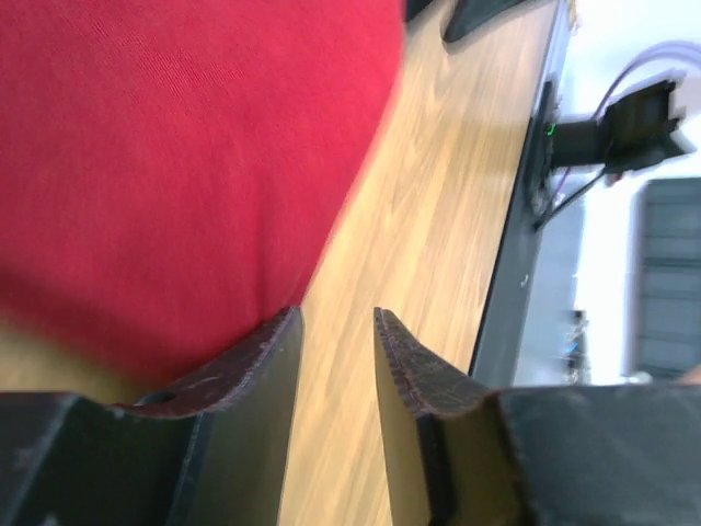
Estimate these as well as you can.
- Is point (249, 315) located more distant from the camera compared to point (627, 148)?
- No
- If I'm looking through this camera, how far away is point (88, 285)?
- 97 millimeters
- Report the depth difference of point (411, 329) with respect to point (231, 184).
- 133 millimeters
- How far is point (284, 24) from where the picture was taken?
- 143 millimeters
